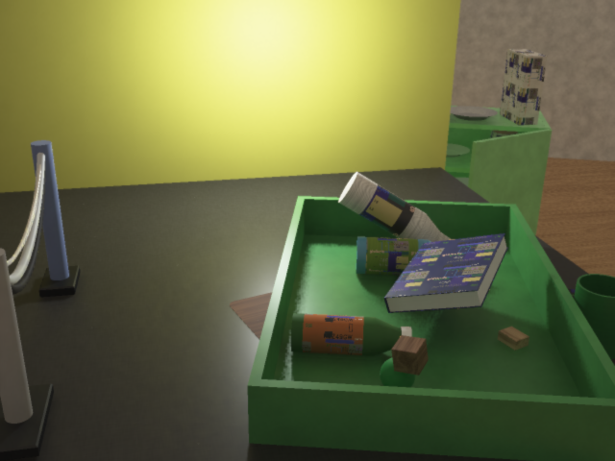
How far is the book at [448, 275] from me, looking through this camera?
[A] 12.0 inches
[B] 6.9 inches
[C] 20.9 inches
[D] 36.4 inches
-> D
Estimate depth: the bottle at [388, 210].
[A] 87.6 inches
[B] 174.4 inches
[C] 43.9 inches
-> C
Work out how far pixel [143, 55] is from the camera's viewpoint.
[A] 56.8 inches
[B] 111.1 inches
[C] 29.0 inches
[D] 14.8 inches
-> A
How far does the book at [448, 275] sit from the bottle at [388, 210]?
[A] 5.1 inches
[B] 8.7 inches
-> B
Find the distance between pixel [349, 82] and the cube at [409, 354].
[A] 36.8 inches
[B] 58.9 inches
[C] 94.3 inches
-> A
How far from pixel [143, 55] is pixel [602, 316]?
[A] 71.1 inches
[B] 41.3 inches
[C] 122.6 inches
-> B
